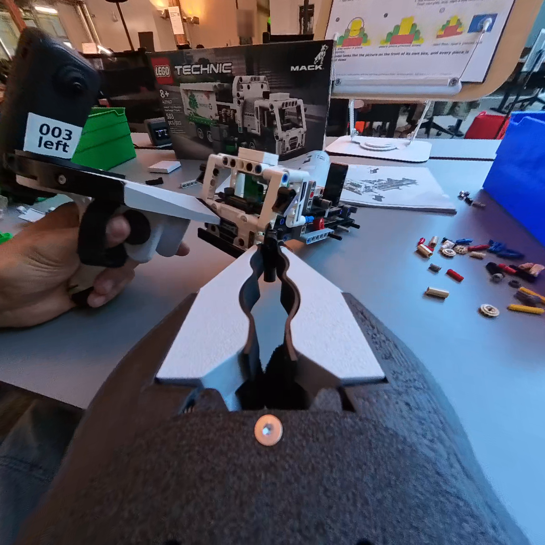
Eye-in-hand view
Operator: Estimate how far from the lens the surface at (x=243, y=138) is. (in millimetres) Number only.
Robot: 488
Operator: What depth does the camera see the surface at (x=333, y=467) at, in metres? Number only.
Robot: 0.044
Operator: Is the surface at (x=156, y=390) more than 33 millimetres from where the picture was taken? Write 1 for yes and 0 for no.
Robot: 1
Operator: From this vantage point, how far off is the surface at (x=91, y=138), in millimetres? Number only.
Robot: 468
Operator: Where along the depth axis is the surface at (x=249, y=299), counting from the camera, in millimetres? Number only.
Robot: 101
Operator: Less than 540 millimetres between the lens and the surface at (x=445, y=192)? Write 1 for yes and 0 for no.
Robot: 1
